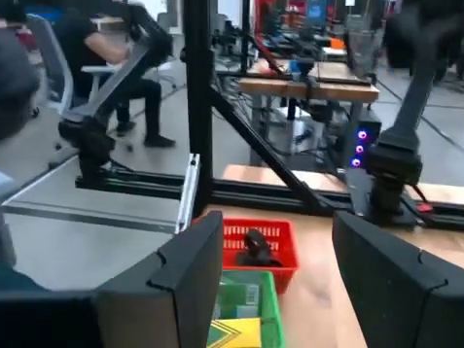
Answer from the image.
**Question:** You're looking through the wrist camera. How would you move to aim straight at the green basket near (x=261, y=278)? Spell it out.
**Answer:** Zero centimetres left, then twenty centimetres down.

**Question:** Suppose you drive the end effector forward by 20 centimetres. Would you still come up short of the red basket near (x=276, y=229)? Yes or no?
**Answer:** Yes.

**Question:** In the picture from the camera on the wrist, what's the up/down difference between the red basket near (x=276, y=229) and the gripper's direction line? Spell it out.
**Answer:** Twenty-one centimetres down.

